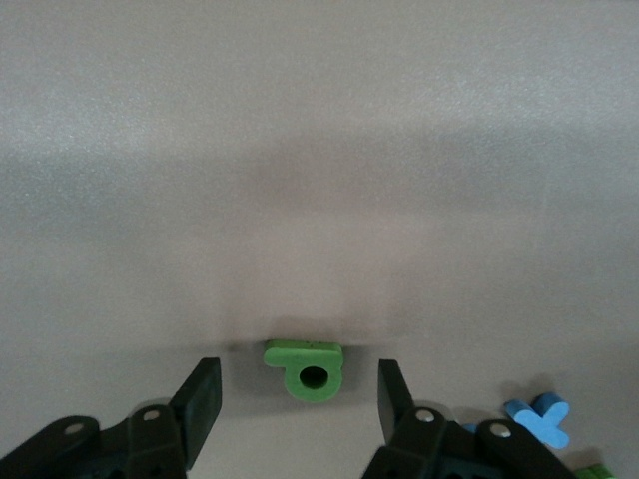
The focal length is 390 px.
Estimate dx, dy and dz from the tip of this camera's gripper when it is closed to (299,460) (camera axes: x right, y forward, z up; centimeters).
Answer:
(0.0, 1.2, -3.7)

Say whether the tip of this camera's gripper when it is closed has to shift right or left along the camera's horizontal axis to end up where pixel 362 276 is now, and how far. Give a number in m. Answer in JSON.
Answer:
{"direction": "right", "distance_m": 0.027}

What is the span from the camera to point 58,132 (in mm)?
139

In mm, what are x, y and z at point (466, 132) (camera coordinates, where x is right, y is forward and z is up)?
(55, 146, 42)

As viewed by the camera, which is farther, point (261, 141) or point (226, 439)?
point (226, 439)

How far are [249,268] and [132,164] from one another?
0.06 metres

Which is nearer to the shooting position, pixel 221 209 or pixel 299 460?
pixel 221 209

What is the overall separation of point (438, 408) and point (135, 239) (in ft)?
0.49

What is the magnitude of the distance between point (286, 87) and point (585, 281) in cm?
14.6

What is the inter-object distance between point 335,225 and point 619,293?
126 millimetres

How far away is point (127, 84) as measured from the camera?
0.14 meters

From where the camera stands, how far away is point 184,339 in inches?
6.28

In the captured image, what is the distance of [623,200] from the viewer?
15.5 cm

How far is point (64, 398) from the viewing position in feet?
0.54

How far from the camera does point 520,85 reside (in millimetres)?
143

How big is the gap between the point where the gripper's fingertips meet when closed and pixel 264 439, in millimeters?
31

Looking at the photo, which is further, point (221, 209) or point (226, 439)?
point (226, 439)

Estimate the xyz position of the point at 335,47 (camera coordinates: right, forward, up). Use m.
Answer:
(0.005, 0.137, 0.070)

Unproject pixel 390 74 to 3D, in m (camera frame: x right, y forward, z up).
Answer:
(0.025, 0.140, 0.062)

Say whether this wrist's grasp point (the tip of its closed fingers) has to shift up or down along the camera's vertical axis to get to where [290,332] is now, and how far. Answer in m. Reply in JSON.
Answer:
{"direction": "up", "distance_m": 0.025}

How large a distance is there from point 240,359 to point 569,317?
0.14m

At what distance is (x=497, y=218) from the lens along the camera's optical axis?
0.506ft

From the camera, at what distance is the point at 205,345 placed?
0.16m

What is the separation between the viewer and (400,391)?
0.425ft

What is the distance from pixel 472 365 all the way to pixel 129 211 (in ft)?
0.51
